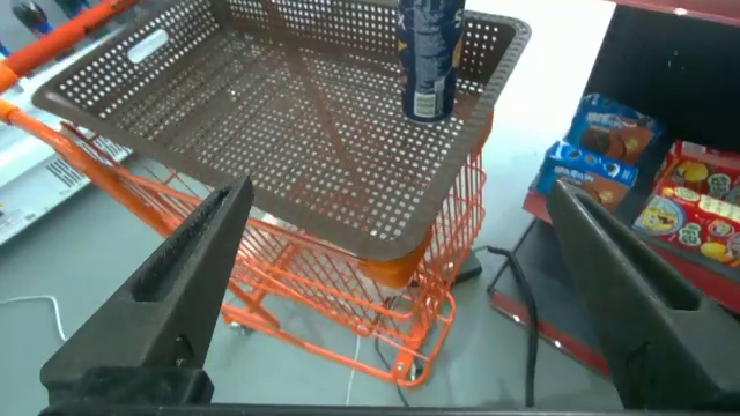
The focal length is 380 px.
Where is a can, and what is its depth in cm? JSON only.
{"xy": [430, 24], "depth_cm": 36.5}
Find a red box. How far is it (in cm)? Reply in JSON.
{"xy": [687, 218], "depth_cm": 57.7}
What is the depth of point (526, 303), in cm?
100.1
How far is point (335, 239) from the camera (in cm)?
33.8
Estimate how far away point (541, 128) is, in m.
1.433
